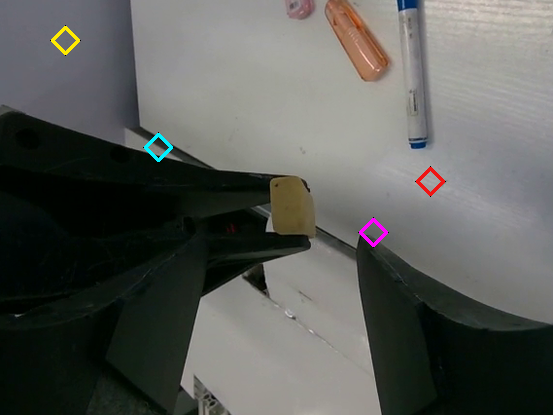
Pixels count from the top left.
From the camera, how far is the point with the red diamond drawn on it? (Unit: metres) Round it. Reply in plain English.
0.33 m, roughly.
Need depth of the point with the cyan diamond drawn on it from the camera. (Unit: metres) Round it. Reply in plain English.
Roughly 0.65 m.
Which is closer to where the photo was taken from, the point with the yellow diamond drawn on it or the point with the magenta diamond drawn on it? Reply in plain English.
the point with the magenta diamond drawn on it
